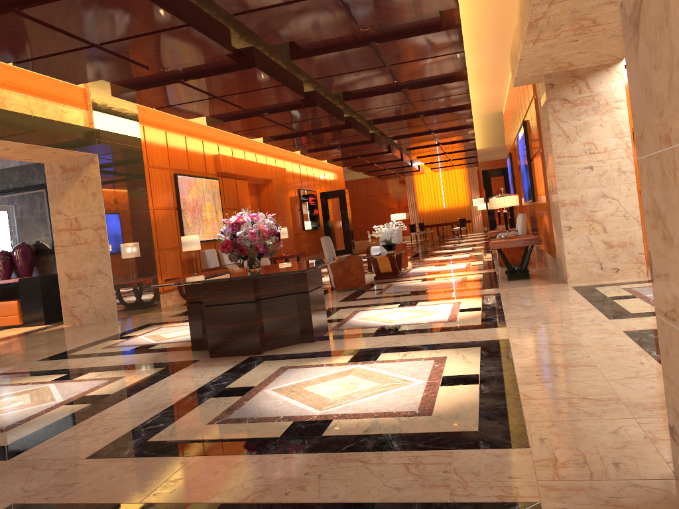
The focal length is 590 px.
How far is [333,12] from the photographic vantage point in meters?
6.03

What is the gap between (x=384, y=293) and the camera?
9.03 metres

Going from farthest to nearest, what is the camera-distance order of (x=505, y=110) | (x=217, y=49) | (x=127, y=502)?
(x=505, y=110)
(x=217, y=49)
(x=127, y=502)

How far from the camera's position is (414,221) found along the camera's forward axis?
3248cm

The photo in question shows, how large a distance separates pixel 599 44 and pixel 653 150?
5061 mm

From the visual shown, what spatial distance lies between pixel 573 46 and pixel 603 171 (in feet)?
6.07

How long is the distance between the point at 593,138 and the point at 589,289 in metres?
1.97

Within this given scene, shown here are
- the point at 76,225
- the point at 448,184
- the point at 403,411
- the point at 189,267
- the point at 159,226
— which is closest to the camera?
the point at 403,411

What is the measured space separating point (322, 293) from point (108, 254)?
16.3 feet

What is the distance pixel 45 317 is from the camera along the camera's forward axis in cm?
1026

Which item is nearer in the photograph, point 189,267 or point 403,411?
point 403,411

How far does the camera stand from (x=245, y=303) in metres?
5.44

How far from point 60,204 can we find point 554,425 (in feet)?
29.7

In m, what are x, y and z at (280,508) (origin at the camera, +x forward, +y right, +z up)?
(2.31, -0.23, -1.09)

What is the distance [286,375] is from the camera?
4490mm

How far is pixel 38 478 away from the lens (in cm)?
294

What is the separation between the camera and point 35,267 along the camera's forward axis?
440 inches

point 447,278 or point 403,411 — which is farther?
point 447,278

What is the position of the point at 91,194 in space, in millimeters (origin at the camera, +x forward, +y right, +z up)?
(9617, -4053, 598)

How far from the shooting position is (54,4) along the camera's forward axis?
16.7 ft

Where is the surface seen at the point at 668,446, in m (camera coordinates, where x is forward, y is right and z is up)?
(2.45, 1.37, -0.90)

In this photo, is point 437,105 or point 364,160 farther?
point 364,160

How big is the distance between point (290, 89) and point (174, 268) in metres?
4.60
